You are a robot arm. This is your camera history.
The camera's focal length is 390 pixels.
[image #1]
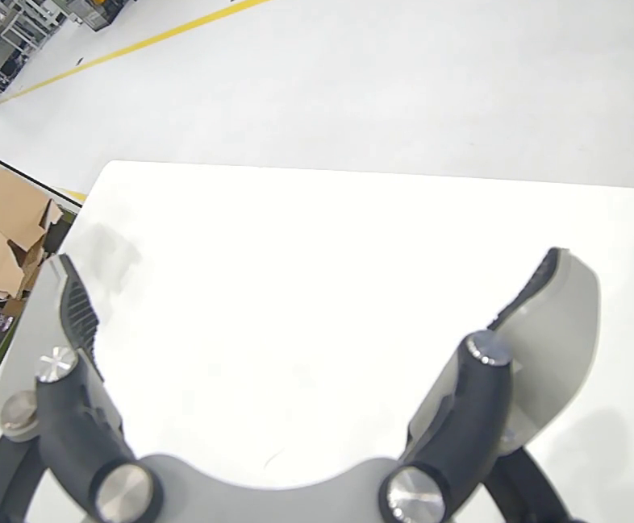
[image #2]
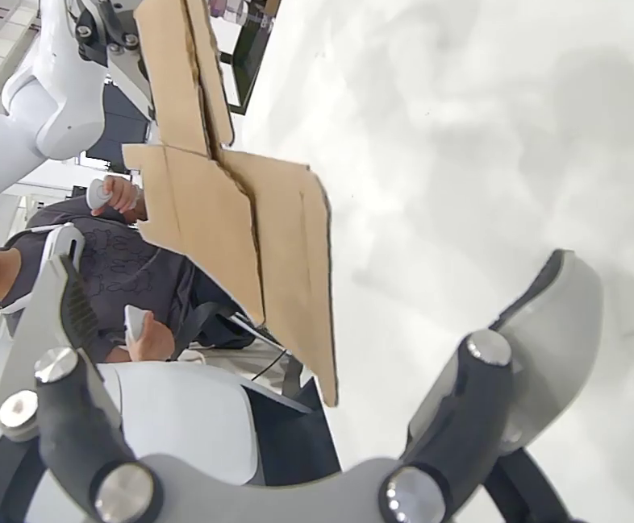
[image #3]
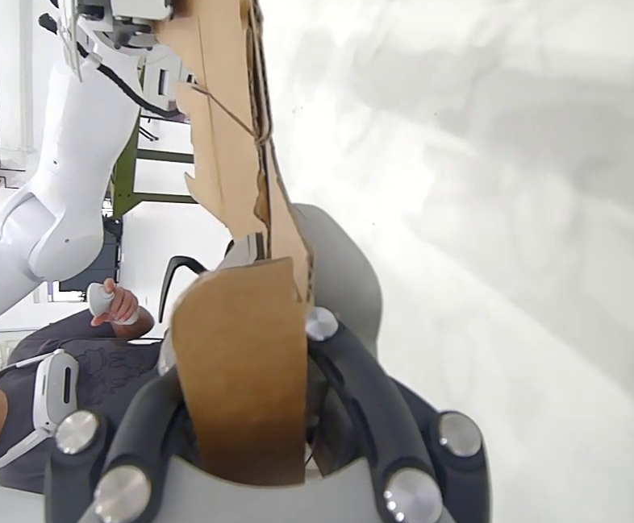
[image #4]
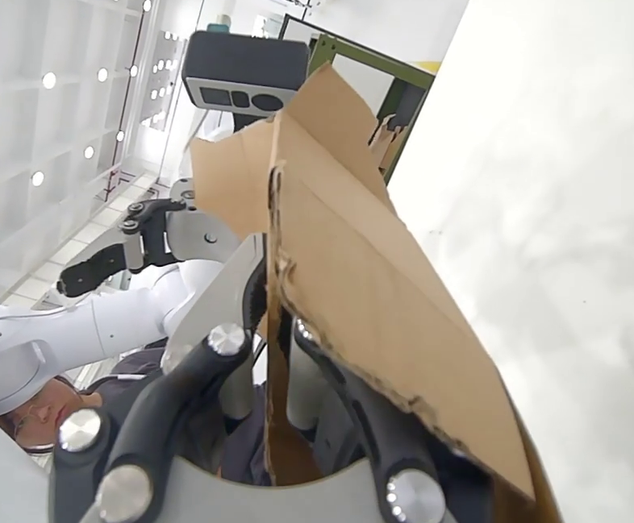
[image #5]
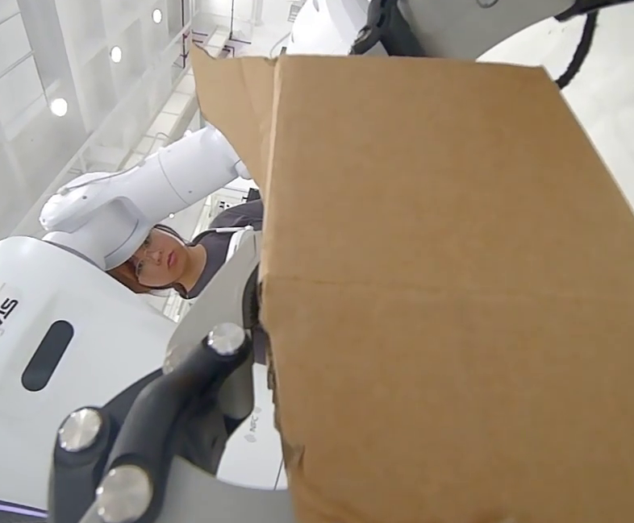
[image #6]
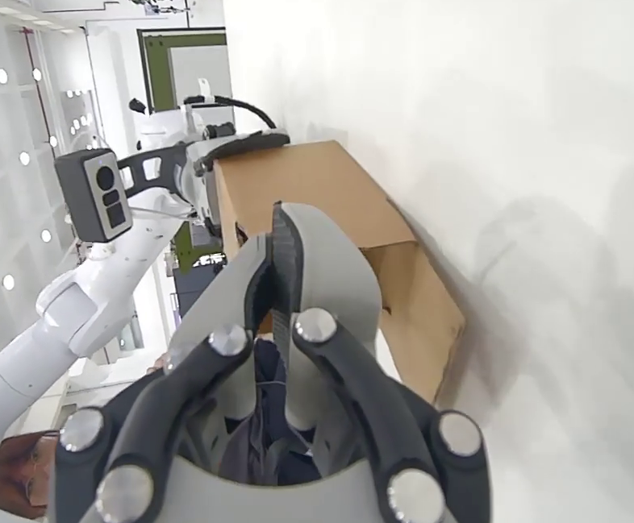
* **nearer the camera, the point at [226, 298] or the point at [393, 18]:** point at [226, 298]
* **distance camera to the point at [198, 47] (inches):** 37.1
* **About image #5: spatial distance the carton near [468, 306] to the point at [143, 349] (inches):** 16.3
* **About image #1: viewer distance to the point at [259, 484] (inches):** 13.9
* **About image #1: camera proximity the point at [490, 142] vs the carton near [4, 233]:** carton near [4, 233]
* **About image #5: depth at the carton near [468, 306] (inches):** 2.7
